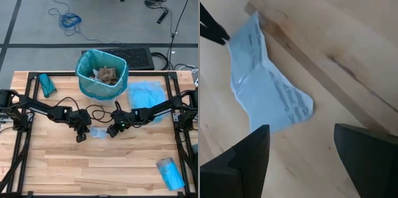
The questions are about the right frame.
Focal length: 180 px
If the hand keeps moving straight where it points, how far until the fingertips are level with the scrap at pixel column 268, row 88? 5.0cm
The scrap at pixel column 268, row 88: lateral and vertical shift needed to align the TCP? 2.5cm to the left, 1.1cm up
